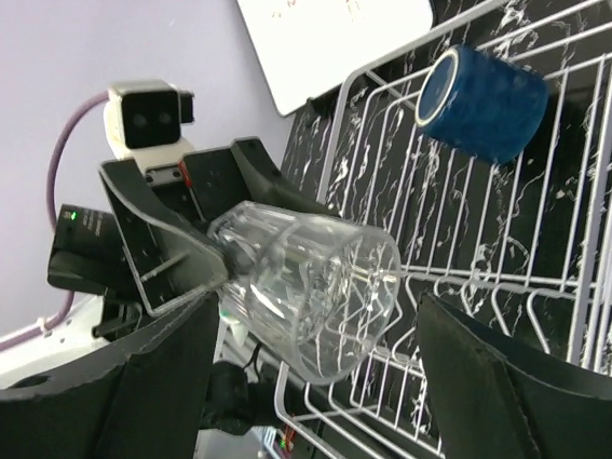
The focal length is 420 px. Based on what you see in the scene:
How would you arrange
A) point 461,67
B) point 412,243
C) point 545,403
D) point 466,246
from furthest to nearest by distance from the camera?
1. point 412,243
2. point 466,246
3. point 461,67
4. point 545,403

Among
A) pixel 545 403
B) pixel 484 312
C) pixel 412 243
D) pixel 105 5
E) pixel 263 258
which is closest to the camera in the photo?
pixel 545 403

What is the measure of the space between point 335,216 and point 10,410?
21.2cm

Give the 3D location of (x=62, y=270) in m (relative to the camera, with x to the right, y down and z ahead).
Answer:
(-0.188, 0.032, 0.328)

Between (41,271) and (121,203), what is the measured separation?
588 millimetres

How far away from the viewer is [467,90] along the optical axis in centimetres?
35.0

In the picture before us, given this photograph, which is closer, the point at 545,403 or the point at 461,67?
the point at 545,403

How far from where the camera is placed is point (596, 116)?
35.7 centimetres

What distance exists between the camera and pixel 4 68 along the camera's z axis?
68.6cm

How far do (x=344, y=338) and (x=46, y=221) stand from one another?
69.9 centimetres

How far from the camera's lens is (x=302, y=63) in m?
0.76

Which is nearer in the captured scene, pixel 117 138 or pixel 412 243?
pixel 117 138

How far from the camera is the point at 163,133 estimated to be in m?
0.31

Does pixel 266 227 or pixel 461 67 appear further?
pixel 461 67

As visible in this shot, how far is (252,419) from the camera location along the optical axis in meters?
0.56

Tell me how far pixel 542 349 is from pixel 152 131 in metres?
0.35

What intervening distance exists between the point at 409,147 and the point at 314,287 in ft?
1.35

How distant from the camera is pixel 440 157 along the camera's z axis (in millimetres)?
503

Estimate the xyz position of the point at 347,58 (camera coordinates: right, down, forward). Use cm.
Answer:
(6.4, -26.6, 66.6)

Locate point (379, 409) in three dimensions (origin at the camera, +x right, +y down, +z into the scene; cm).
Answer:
(8.4, 20.6, 47.2)

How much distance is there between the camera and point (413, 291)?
485 millimetres

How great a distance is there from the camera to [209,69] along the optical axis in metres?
0.83

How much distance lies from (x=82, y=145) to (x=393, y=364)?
2.070ft
